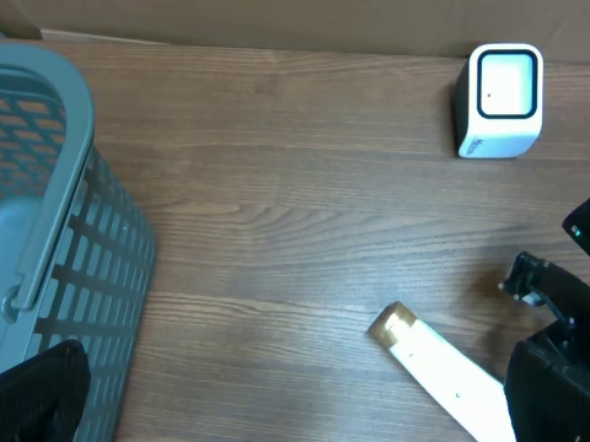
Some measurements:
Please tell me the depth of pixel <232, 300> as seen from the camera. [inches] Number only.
19.5

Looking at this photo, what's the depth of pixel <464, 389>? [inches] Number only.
16.5

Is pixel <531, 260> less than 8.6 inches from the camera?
No

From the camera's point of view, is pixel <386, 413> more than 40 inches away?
No

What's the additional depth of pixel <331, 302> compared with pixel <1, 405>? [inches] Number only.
16.7

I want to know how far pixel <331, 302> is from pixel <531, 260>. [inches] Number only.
8.7

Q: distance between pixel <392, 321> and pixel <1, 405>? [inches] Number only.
16.7

